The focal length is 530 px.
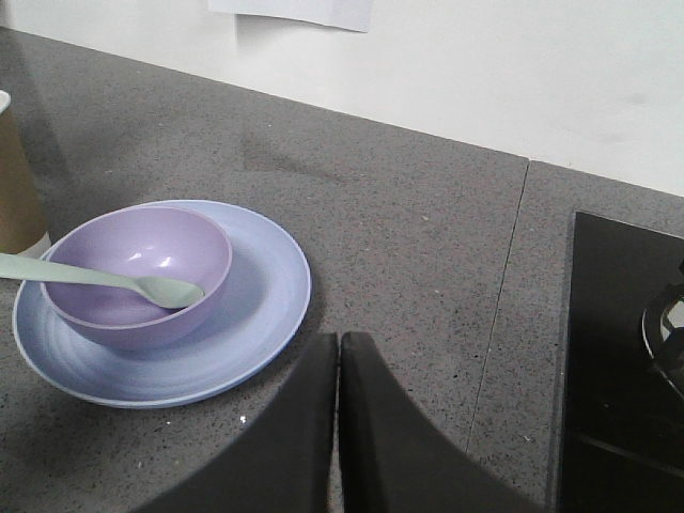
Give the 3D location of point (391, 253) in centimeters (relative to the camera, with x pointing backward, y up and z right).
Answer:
(-51.8, -1.6, 4.9)

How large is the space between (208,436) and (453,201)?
368 mm

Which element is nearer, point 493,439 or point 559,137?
point 493,439

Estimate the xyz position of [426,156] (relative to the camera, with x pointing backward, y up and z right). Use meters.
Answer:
(-0.672, 0.103, 0.108)

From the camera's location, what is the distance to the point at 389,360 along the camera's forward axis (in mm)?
417

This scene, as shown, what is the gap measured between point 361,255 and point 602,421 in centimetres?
24.0

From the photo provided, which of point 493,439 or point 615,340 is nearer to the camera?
point 493,439

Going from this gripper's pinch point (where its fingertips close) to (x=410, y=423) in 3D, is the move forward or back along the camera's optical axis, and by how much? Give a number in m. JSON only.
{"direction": "back", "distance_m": 0.040}

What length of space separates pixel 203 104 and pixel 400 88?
269 millimetres

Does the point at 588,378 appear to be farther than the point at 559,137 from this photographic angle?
No

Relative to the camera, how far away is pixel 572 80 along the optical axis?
616 millimetres

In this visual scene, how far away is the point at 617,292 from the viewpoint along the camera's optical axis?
1.627 feet

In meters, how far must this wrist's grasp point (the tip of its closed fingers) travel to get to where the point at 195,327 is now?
0.285

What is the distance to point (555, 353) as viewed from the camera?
43.8 cm

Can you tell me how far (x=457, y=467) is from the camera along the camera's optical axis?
6.9cm

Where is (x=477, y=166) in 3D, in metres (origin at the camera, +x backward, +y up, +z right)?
(-0.663, 0.090, 0.169)

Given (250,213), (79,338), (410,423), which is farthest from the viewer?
(250,213)

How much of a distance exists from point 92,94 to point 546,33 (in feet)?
1.914

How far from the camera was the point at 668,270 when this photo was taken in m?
0.525

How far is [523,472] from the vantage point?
0.356m

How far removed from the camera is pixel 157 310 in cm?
43.1

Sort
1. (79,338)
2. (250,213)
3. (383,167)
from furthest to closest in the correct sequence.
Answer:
(383,167) → (250,213) → (79,338)

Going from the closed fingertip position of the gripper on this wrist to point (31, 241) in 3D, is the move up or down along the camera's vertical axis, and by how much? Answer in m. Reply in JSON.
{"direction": "up", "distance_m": 0.027}

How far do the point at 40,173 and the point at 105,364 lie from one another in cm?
29.2

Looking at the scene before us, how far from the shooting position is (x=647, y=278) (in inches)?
20.25

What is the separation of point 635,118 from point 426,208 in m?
0.268

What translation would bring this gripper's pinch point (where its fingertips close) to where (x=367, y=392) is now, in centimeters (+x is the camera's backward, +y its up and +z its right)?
(3.1, 0.4, 0.4)
